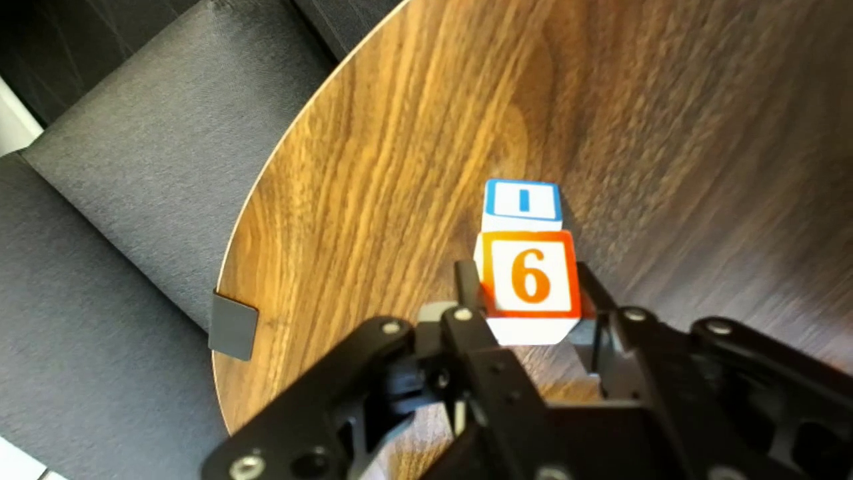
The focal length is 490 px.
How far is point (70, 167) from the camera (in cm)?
108.5
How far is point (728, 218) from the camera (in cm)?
19.7
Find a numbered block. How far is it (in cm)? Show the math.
Pixel: (520, 202)
Endpoints: (484, 205), (560, 205)
Apparent size = 560 − 484 = 76 px
Physical size ≈ 2.7 cm
Depth = focal length × physical size / apparent size = 490 × 2.7 / 76 = 17.4 cm
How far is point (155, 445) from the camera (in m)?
1.211
